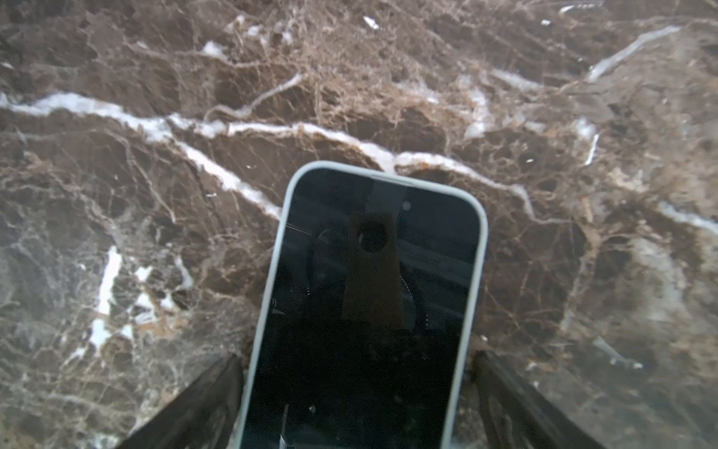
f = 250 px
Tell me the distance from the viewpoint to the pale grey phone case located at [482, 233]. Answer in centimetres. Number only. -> 8.8
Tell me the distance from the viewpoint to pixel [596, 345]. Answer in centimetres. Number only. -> 9.7
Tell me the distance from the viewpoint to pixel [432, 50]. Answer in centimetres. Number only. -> 10.6
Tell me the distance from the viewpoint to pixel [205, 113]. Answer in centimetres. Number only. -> 10.7
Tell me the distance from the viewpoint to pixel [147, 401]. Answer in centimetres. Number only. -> 10.2
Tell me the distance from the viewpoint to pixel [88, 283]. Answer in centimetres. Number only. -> 10.5
